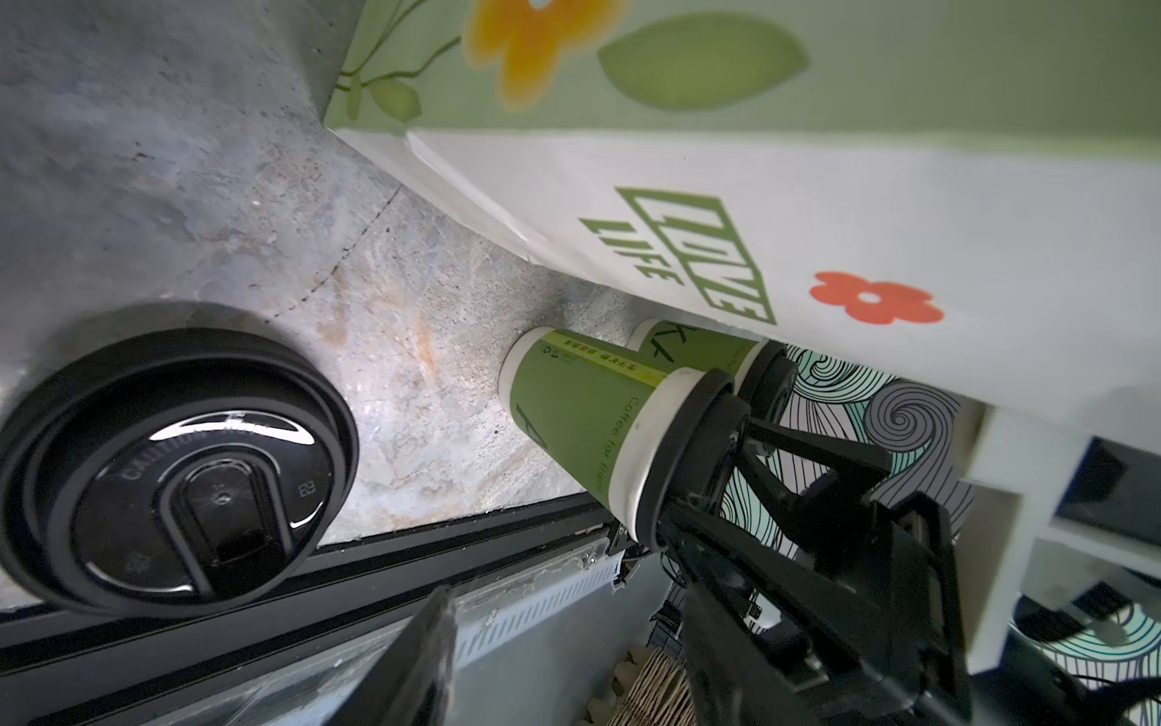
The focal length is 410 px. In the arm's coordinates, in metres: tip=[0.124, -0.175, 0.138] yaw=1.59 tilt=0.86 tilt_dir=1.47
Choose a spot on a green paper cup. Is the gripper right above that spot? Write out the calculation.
Green paper cup: at (671, 346)
Where the gripper would land: (352, 401)
Offset right in the image ≈ 0.226 m
Offset up in the image ≈ -0.062 m (measured parallel to the ground, though from here the point appears above the landing spot)
Image right, in the arm's axes = (cos(yaw), sin(yaw)) = (cos(1.59), sin(1.59)) = (-0.019, 1.000)
Image up, in the arm's axes = (-sin(yaw), cos(yaw)) = (-1.000, -0.019)
Move = offset right × image right + offset up × image up = 0.226 × (-0.019, 1.000) + (-0.062) × (-1.000, -0.019) = (0.058, 0.227) m
Goal = tip + move = (0.124, -0.175) + (0.058, 0.227) = (0.182, 0.052) m
Length of the move = √(0.058² + 0.227²) = 0.234 m
Lined up (within 0.02 m)? 0.234 ≥ 0.02, so no
